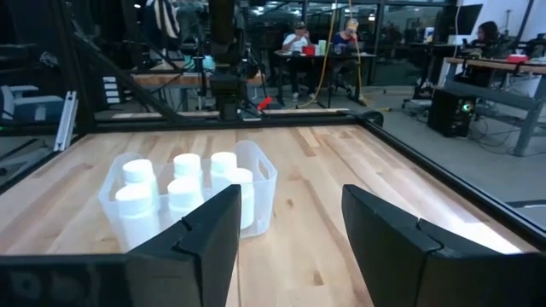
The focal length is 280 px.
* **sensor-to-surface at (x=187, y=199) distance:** 30 cm.
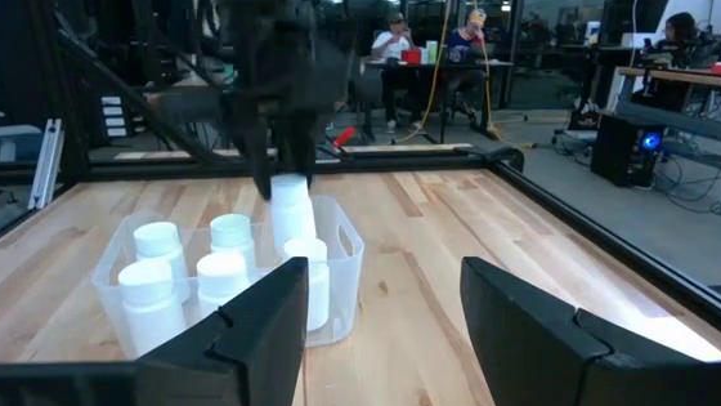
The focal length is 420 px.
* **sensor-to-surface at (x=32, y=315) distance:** 37 cm.
